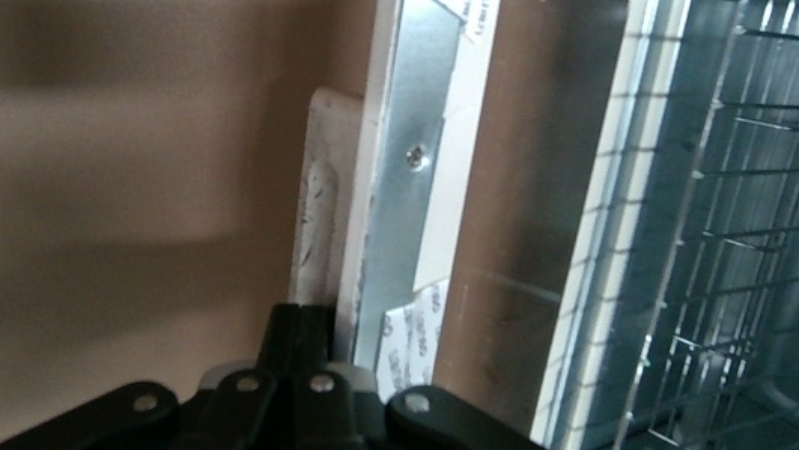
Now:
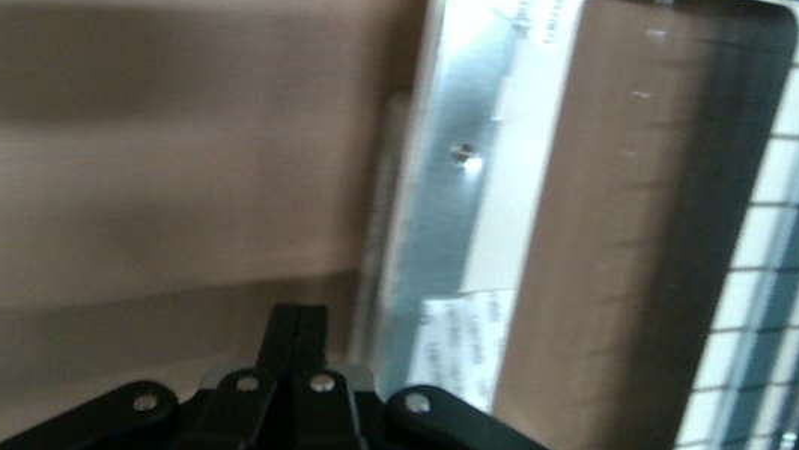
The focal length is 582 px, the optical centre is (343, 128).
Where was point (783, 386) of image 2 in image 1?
[621, 305]
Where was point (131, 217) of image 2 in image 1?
[38, 177]
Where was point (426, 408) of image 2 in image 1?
on the gripper
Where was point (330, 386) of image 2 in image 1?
on the gripper
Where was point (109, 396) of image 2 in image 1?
on the gripper
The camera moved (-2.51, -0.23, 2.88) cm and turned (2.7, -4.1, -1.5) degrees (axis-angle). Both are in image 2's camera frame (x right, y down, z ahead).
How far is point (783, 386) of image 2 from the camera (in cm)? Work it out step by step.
Match in image 1: (621, 305)
Lens distortion: small
Corrected for the turn = (621, 305) rotated by (-2.7, 4.1, 1.5) degrees = (674, 351)
Shift in x = 674 - 783 = -109 px
Pixels from centre = 674 - 343 = 331 px
Depth = (focal length × move right - pixels from centre × move ahead) / shift = (582 × (-2.51) - 331 × 2.88) / (-109) = (-1460.82 - 953.28) / (-109) = -2414.1 / (-109) = 22.1 cm
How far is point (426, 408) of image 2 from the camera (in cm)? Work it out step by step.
Match in image 1: it moves with the camera, so can't triangulate
Estimated depth ≈ 9.9 cm
